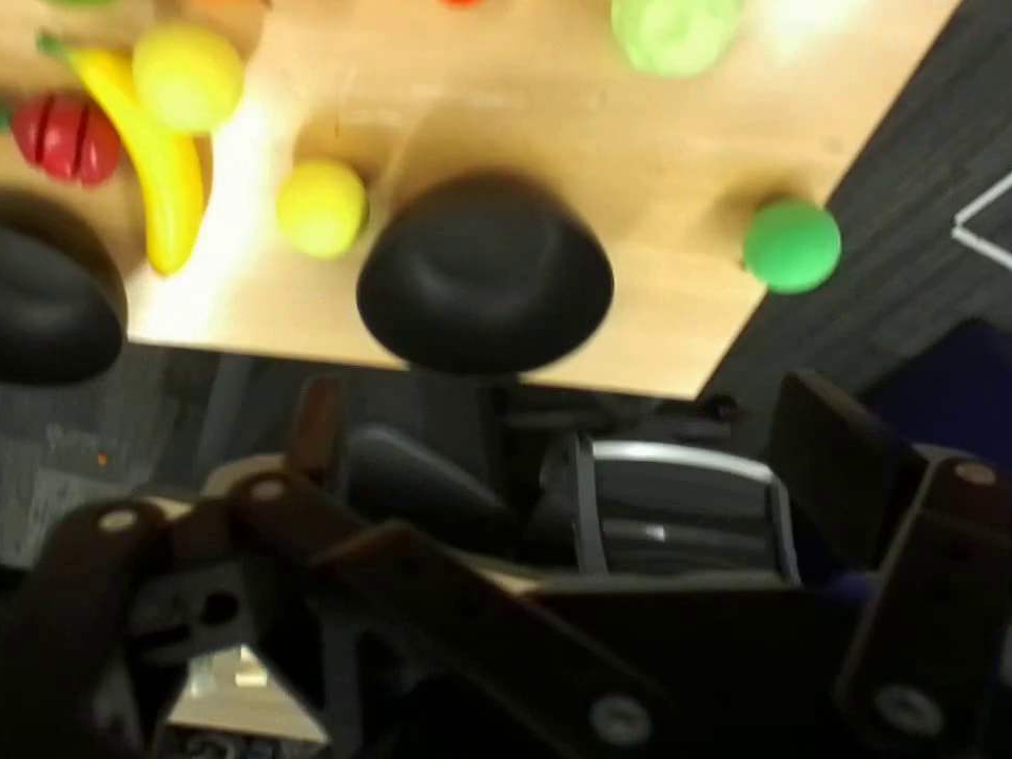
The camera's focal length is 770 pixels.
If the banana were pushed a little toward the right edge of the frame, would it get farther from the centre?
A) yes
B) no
B)
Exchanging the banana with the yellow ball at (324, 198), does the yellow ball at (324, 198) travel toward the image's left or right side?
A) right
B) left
B)
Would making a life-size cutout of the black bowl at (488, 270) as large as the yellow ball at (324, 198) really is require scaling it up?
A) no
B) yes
A)
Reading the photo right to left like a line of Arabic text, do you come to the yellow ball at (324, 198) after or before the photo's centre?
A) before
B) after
B)
